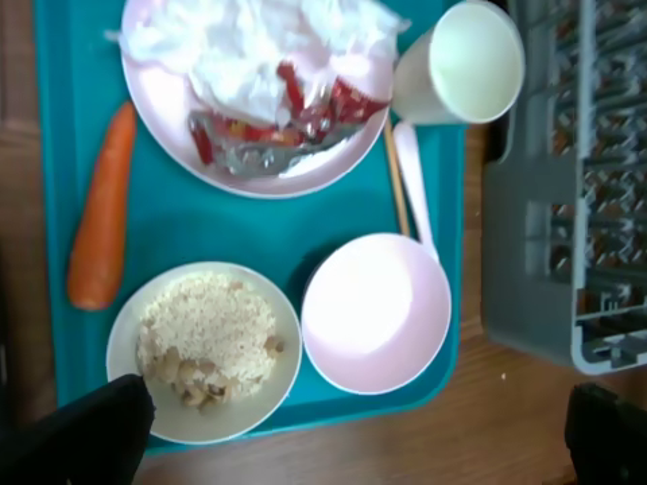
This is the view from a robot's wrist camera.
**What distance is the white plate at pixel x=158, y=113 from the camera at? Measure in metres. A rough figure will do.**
0.30 metres

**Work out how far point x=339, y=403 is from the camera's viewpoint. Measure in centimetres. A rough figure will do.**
36 centimetres

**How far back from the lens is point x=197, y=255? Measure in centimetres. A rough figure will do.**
32 centimetres

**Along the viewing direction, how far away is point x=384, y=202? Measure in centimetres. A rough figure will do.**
36 centimetres

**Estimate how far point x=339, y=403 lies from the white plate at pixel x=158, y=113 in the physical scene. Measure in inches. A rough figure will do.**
10 inches

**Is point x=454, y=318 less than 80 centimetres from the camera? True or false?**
true

